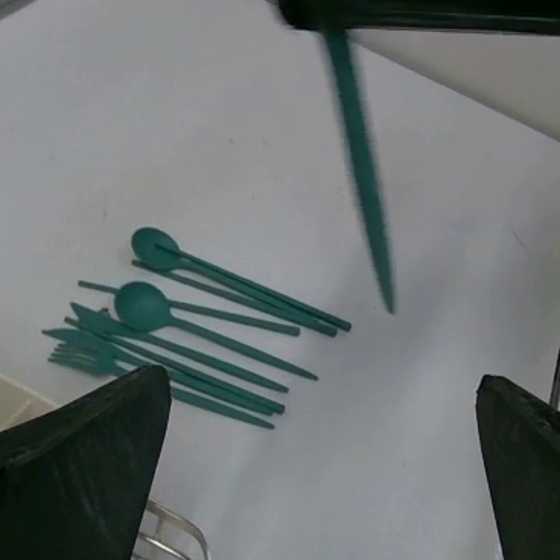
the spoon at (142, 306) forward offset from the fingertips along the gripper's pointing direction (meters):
0.232
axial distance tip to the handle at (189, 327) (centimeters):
22.4
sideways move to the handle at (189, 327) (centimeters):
12.3 to the left
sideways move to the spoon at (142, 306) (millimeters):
160 to the left
